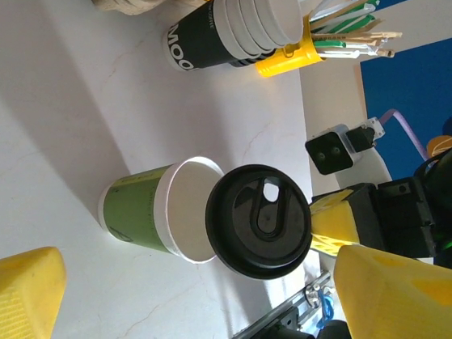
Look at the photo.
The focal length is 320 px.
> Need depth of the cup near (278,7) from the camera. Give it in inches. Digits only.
12.6
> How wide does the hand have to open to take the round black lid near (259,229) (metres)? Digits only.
0.084
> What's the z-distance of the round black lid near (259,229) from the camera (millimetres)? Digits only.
238
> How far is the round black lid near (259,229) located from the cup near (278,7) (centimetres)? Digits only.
22.2
